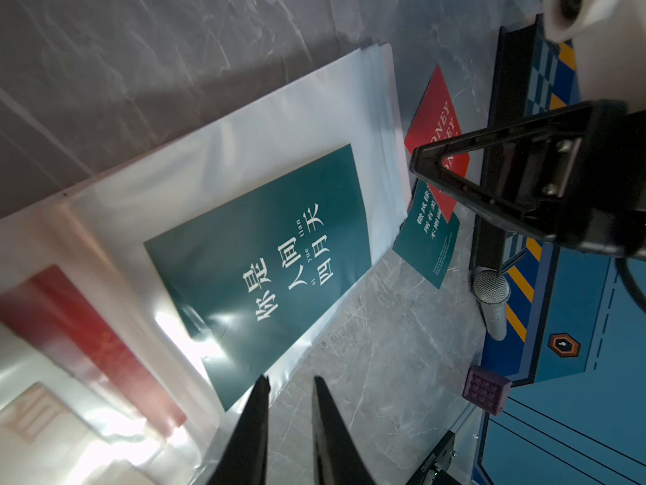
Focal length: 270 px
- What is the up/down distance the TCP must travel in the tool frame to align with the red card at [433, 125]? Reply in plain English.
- Approximately 5.9 centimetres up.
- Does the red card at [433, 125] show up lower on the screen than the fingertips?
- No.
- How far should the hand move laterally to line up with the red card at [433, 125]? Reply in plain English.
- Estimate: 14.8 centimetres to the right.
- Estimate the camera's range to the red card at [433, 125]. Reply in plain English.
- 28.3 centimetres from the camera.
